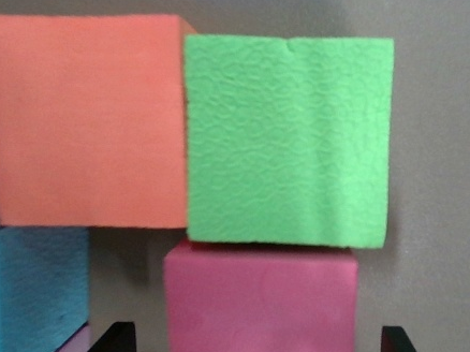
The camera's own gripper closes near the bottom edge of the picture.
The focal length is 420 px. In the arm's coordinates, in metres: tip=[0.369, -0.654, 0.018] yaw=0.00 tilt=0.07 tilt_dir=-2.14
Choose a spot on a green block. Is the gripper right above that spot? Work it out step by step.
Green block: pixel (289, 138)
Spot straight below the gripper: (259, 347)
Error right in the picture ≈ 0.014 m
Error up in the picture ≈ 0.083 m
Picture right, in the arm's axes = (cos(yaw), sin(yaw)) = (cos(0.00), sin(0.00)) = (1.000, 0.000)
Picture up, in the arm's axes = (-sin(yaw), cos(yaw)) = (0.000, 1.000)
Move = error right · picture right + error up · picture up = 0.014 · (1.000, 0.000) + 0.083 · (0.000, 1.000) = (0.014, 0.083) m
Target = tip + move = (0.369, -0.654) + (0.014, 0.083) = (0.383, -0.571) m
Length of the move = √(0.014² + 0.083²) = 0.084 m
Lined up (within 0.02 m)? 0.084 ≥ 0.02, so no
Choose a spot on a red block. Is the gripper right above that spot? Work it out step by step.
Red block: pixel (261, 340)
Spot straight below the gripper: (259, 347)
Error right in the picture ≈ 0.005 m
Error up in the picture ≈ 0.020 m
Picture right, in the arm's axes = (cos(yaw), sin(yaw)) = (cos(0.00), sin(0.00)) = (1.000, 0.000)
Picture up, in the arm's axes = (-sin(yaw), cos(yaw)) = (0.000, 1.000)
Move = error right · picture right + error up · picture up = 0.005 · (1.000, 0.000) + 0.020 · (0.000, 1.000) = (0.005, 0.020) m
Target = tip + move = (0.369, -0.654) + (0.005, 0.020) = (0.374, -0.634) m
Length of the move = √(0.005² + 0.020²) = 0.021 m
Lined up (within 0.02 m)? 0.021 ≥ 0.02, so no
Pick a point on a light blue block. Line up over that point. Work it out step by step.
Light blue block: pixel (9, 308)
Spot straight below the gripper: (259, 347)
Error right in the picture ≈ -0.079 m
Error up in the picture ≈ 0.029 m
Picture right, in the arm's axes = (cos(yaw), sin(yaw)) = (cos(0.00), sin(0.00)) = (1.000, 0.000)
Picture up, in the arm's axes = (-sin(yaw), cos(yaw)) = (0.000, 1.000)
Move = error right · picture right + error up · picture up = -0.079 · (1.000, 0.000) + 0.029 · (0.000, 1.000) = (-0.079, 0.029) m
Target = tip + move = (0.369, -0.654) + (-0.079, 0.029) = (0.290, -0.625) m
Length of the move = √((-0.079)² + 0.029²) = 0.084 m
Lined up before the move (within 0.02 m)? 0.084 ≥ 0.02, so no
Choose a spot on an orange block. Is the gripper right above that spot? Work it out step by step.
Orange block: pixel (84, 122)
Spot straight below the gripper: (259, 347)
Error right in the picture ≈ -0.044 m
Error up in the picture ≈ 0.089 m
Picture right, in the arm's axes = (cos(yaw), sin(yaw)) = (cos(0.00), sin(0.00)) = (1.000, 0.000)
Picture up, in the arm's axes = (-sin(yaw), cos(yaw)) = (0.000, 1.000)
Move = error right · picture right + error up · picture up = -0.044 · (1.000, 0.000) + 0.089 · (0.000, 1.000) = (-0.044, 0.089) m
Target = tip + move = (0.369, -0.654) + (-0.044, 0.089) = (0.325, -0.565) m
Length of the move = √((-0.044)² + 0.089²) = 0.099 m
Lined up (within 0.02 m)? 0.099 ≥ 0.02, so no
